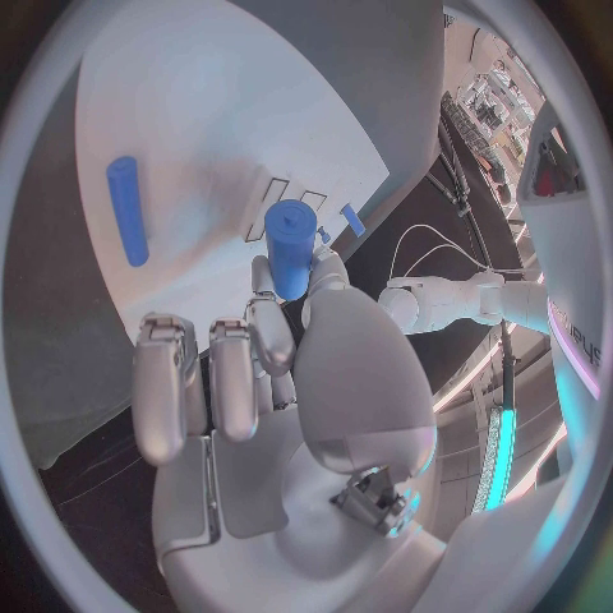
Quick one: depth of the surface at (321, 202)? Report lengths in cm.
around 15.6 cm
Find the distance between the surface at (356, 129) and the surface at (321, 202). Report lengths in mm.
around 70 mm
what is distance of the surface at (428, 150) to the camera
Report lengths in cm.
around 28.6 cm
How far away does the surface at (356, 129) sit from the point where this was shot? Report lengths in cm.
around 12.6 cm
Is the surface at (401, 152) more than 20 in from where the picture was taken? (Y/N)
N
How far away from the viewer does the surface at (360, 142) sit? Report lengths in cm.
around 14.5 cm
